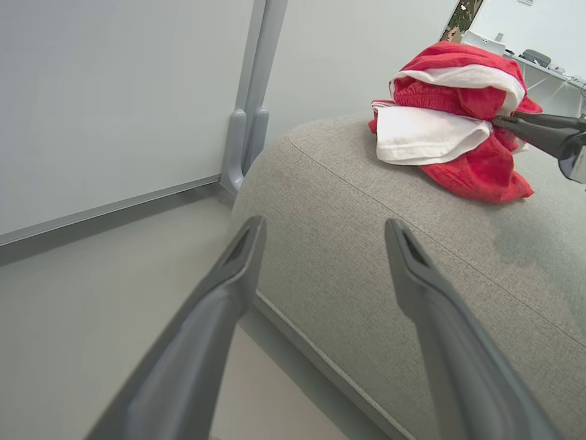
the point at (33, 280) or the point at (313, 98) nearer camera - The point at (33, 280).
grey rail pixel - (75, 220)
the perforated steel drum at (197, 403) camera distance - Not found.
